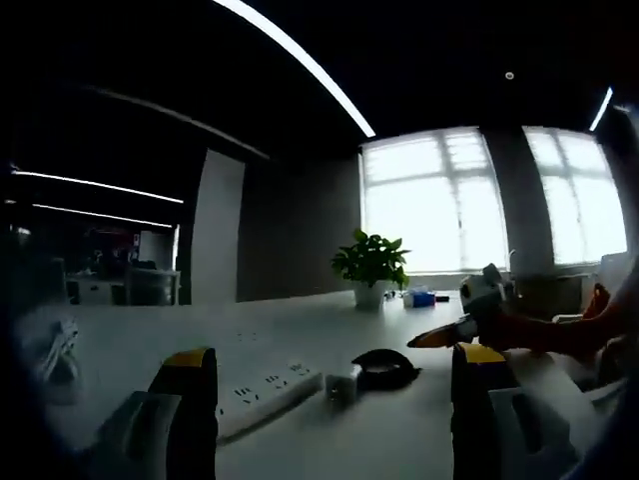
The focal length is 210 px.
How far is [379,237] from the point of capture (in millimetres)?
980

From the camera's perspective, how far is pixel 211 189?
2.368 metres

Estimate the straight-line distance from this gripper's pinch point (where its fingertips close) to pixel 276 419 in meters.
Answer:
0.141

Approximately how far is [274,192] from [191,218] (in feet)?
4.773

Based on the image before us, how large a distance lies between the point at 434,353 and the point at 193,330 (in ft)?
1.856

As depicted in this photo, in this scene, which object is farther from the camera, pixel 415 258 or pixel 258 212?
pixel 258 212

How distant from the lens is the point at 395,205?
7.623 ft

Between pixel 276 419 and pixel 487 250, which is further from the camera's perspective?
pixel 487 250

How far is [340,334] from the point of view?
1.696 ft

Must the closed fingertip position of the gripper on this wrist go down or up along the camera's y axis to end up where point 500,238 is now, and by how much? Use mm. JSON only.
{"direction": "up", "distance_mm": 197}

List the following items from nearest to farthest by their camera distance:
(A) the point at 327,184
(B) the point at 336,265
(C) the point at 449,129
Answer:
1. (B) the point at 336,265
2. (C) the point at 449,129
3. (A) the point at 327,184

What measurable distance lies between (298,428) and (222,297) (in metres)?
2.735

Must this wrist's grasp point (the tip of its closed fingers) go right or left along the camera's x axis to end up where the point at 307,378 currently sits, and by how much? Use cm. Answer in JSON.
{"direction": "left", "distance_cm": 2.5}

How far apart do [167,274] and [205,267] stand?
4.184 ft

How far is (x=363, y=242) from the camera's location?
93.9 centimetres

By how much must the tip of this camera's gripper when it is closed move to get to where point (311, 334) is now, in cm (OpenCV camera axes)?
(-4.4, 16.1, 39.1)

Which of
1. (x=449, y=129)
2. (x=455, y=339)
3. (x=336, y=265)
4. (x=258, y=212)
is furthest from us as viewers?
(x=258, y=212)

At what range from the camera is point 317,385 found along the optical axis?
24.1 cm

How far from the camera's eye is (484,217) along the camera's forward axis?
1.771 m

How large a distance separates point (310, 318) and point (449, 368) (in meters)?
0.522

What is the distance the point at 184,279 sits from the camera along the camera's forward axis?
2247 mm

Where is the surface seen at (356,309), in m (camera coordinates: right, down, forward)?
(0.123, 0.251, 0.901)

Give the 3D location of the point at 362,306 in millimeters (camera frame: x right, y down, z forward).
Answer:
(156, 248, 940)

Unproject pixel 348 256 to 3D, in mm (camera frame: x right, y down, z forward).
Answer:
(94, 19, 987)

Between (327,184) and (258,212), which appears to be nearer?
(327,184)

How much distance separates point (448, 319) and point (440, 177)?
6.641 ft

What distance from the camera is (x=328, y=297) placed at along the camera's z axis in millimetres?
1395
